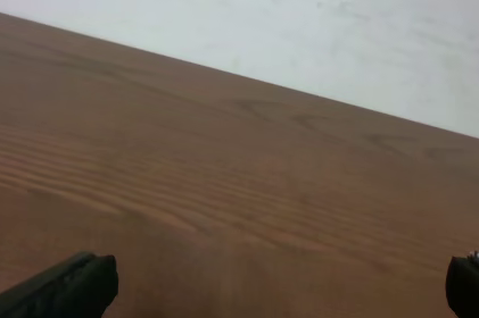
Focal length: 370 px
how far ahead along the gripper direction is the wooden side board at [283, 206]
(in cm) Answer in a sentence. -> Ignoring sideways offset, the wooden side board is ahead of the fingertips along the tool axis by 23.2 cm.
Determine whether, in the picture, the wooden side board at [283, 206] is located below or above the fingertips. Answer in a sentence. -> The wooden side board at [283, 206] appears above the fingertips in the picture.
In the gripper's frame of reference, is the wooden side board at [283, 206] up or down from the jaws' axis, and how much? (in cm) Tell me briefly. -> The gripper should go 14.5 cm down.
